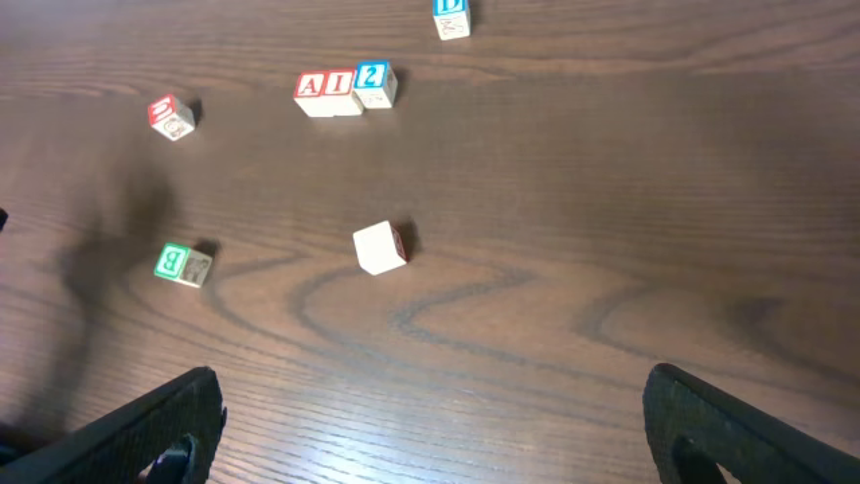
- the block near (378,239) span across: 3 cm.
- nearer the camera, the block near (378,239) or the cube near (171,116): The block.
- the block near (378,239) / the cube near (171,116) distance: 28 cm.
